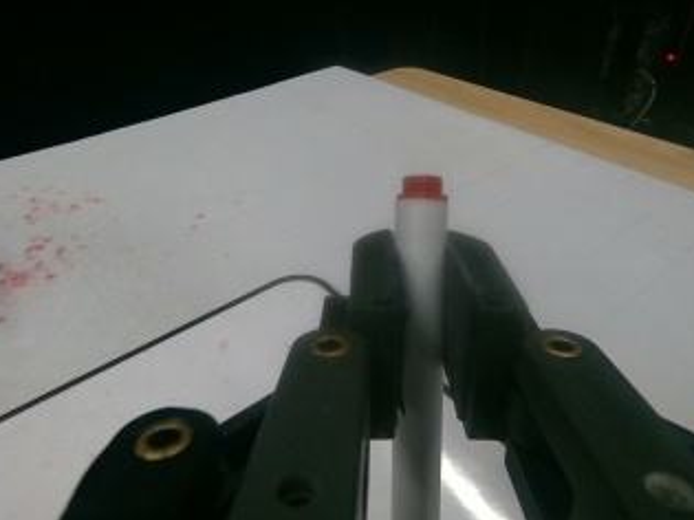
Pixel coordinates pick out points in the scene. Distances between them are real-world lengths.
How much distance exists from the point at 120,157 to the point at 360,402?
1.217 feet

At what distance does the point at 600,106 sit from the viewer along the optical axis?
1504 millimetres

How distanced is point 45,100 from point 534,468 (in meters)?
0.845

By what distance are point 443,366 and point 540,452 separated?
0.096 ft

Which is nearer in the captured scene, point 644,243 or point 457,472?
point 457,472

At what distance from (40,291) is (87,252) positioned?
0.110 ft

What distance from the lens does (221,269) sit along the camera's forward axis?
249mm

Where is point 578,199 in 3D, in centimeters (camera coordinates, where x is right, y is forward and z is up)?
(13.5, 27.0, 3.5)

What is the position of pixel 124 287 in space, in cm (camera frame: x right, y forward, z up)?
(-11.0, 24.6, -1.4)

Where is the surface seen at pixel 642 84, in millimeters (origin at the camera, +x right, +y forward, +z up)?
(988, 1530, 587)

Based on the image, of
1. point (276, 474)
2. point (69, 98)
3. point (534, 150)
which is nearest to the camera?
point (276, 474)

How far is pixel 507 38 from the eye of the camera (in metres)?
1.257

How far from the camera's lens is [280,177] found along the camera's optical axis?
1.063ft

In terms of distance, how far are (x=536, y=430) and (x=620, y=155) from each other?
0.349 m

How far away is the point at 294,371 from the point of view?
0.067m

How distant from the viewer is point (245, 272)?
24.6 centimetres

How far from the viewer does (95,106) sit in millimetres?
764

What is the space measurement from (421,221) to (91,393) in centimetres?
16.0

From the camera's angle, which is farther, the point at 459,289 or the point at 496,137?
the point at 496,137

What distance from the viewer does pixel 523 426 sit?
0.070 metres

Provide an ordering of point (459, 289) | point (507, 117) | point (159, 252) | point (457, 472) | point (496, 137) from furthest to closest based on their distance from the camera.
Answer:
point (507, 117)
point (496, 137)
point (159, 252)
point (457, 472)
point (459, 289)

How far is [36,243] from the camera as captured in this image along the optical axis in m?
0.286
